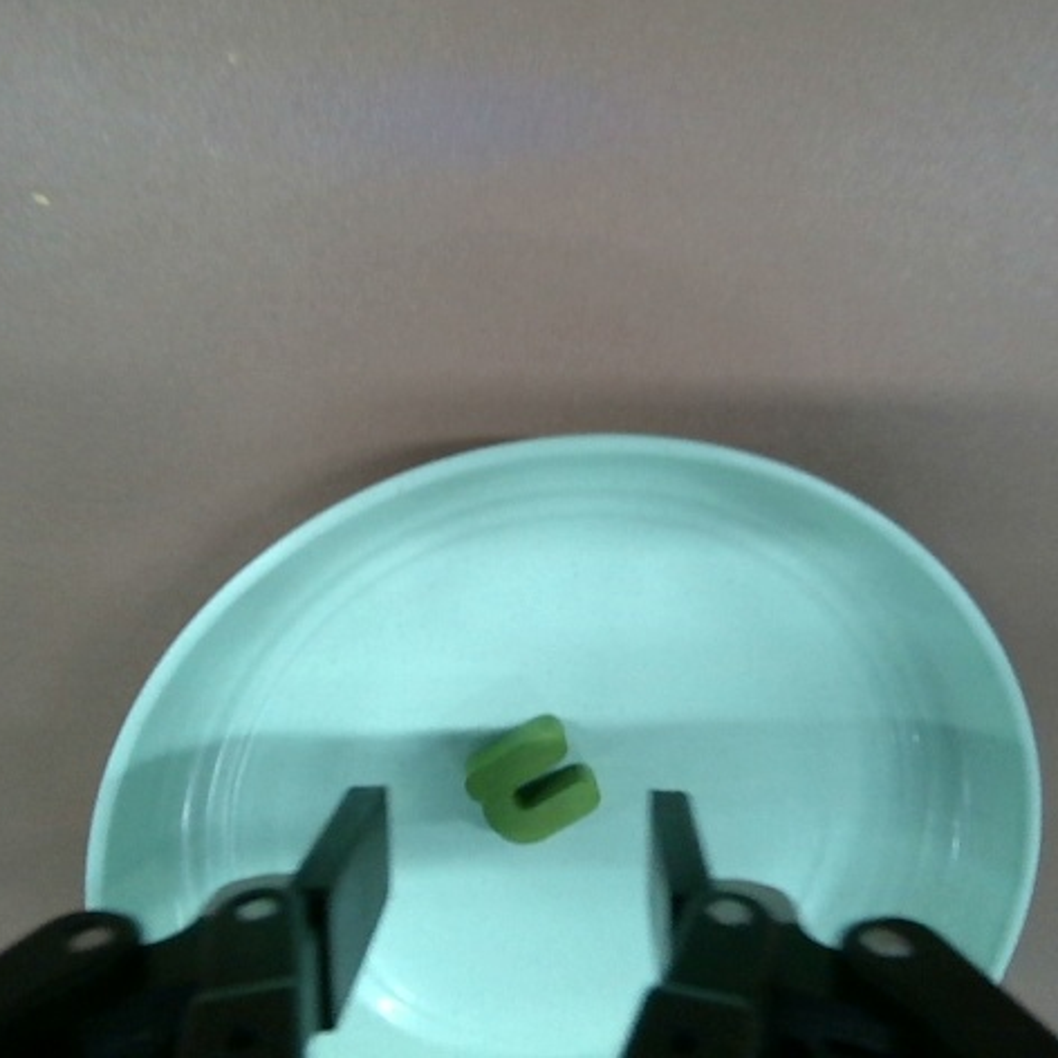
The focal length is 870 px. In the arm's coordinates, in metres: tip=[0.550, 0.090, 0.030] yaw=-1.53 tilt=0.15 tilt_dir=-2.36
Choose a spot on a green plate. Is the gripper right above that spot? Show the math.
Green plate: pixel (745, 644)
Spot straight below the gripper: (516, 772)
Offset right in the picture ~ 0.051 m
Offset up in the picture ~ 0.025 m
Picture right, in the arm's axes = (cos(yaw), sin(yaw)) = (cos(-1.53), sin(-1.53)) = (0.041, -0.999)
Picture up, in the arm's axes = (-sin(yaw), cos(yaw)) = (0.999, 0.041)
Move = offset right * picture right + offset up * picture up = 0.051 * (0.041, -0.999) + 0.025 * (0.999, 0.041) = (0.027, -0.050) m
New position = tip + move = (0.550, 0.090) + (0.027, -0.050) = (0.577, 0.040) m
Distance to move = sqrt(0.027**2 + (-0.050)**2) = 0.057 m
Lined up (within 0.02 m)? 0.057 >= 0.02, so no
